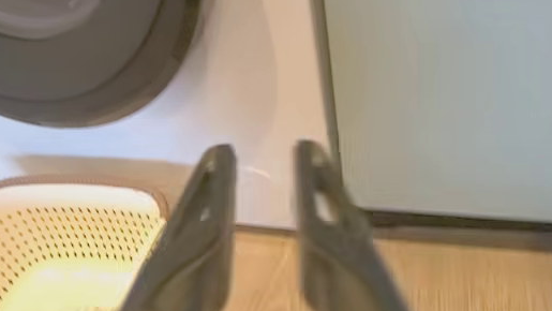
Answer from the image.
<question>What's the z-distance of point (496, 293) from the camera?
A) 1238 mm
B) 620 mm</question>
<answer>B)</answer>
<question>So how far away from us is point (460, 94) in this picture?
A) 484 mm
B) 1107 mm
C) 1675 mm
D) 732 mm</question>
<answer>A)</answer>
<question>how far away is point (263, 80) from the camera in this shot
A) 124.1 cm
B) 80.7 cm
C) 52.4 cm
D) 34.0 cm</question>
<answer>C)</answer>
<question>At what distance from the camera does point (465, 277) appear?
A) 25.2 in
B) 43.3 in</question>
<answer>A)</answer>
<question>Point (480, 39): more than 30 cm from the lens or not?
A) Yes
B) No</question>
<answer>A)</answer>
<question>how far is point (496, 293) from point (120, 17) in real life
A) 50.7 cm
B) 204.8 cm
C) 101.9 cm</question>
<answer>A)</answer>
